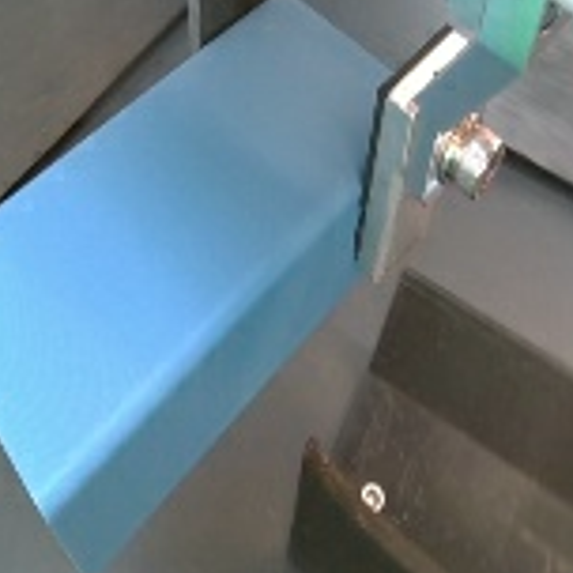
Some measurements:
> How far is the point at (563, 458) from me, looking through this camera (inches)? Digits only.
10.1
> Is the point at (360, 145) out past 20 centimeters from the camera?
Nope
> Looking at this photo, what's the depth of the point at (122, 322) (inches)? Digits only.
4.7
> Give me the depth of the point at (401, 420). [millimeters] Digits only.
271
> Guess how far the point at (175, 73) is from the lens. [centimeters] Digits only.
15.4
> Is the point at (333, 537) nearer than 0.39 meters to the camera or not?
Yep
